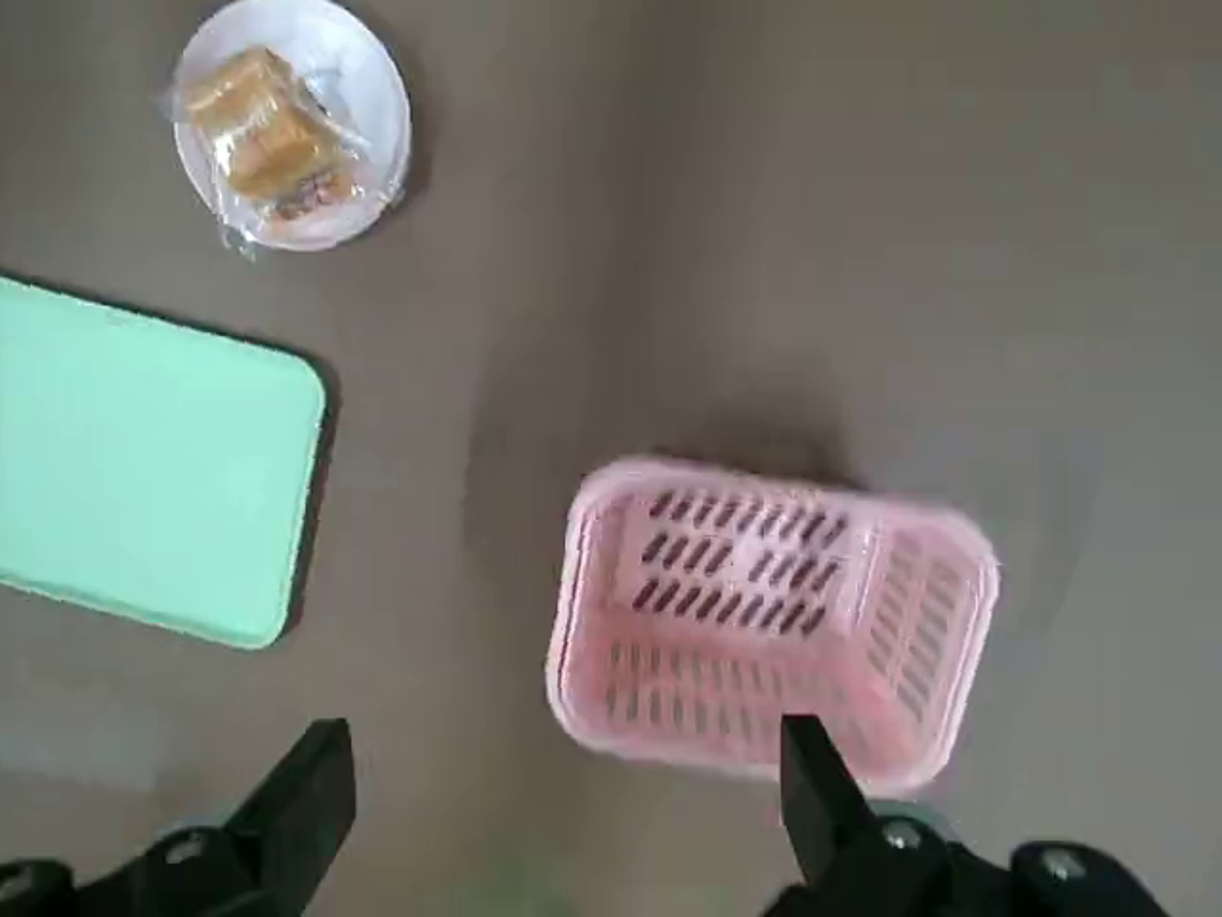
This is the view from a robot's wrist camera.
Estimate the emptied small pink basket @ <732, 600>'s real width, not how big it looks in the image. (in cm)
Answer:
Close to 27.5 cm.
